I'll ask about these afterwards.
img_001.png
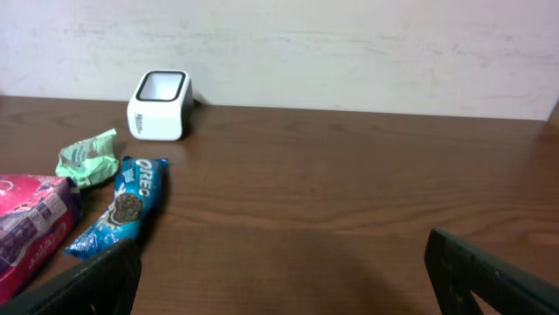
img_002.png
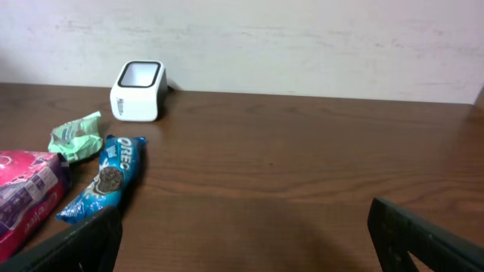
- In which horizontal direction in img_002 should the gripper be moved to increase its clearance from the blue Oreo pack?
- right
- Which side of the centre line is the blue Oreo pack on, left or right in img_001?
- left
